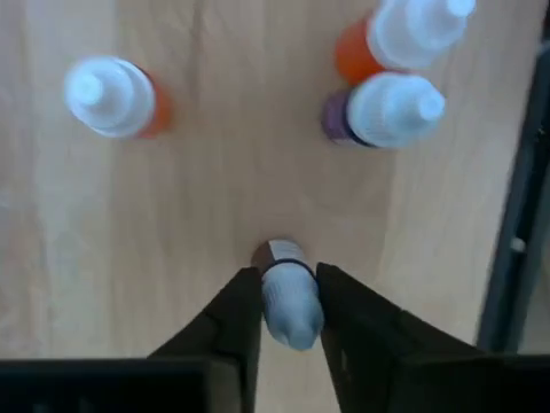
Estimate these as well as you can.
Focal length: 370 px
[request] Is it the case that the spot at x=439, y=130 is closer to the camera than the spot at x=62, y=30? (Y/N)
[reply] N
[request] From the camera's viewpoint, is the spot at x=109, y=260 closer in than the spot at x=103, y=92? (Y/N)
[reply] N
[request] Let me know the depth of the spot at x=462, y=176. [mm]
[reply] ~137 mm
[request] What's the distance from my viewpoint to the spot at x=80, y=341, in mm?
[reply] ~126 mm
[request] Depth of the spot at x=465, y=165 from the viewer, in mm?
[reply] ~136 mm
